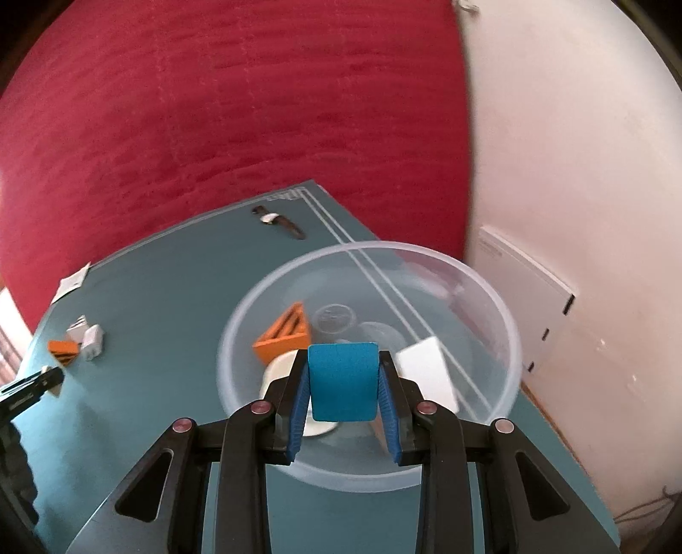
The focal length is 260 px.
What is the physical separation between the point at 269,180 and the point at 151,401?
517 millimetres

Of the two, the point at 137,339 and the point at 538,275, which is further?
the point at 538,275

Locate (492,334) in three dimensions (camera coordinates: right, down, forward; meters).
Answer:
(0.119, 0.036, 0.184)

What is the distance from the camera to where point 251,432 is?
6.4 centimetres

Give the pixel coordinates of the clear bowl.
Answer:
[503, 315]

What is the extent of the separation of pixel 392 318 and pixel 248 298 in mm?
131

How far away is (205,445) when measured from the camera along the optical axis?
0.206 ft

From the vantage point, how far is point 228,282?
30.8 centimetres

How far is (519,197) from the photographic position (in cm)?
57.7

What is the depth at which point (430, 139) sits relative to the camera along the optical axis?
60.7cm

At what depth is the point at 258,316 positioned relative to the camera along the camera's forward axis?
0.725 ft

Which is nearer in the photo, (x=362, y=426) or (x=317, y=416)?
(x=317, y=416)

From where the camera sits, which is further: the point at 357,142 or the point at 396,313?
the point at 357,142

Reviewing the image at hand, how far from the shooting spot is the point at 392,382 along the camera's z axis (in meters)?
0.09

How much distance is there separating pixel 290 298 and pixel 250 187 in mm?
418

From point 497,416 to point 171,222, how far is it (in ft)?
2.23

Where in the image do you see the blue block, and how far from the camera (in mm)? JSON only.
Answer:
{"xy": [343, 380], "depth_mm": 109}

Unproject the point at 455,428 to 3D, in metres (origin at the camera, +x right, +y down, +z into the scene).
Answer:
(0.034, 0.042, 0.065)

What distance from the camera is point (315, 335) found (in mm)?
225
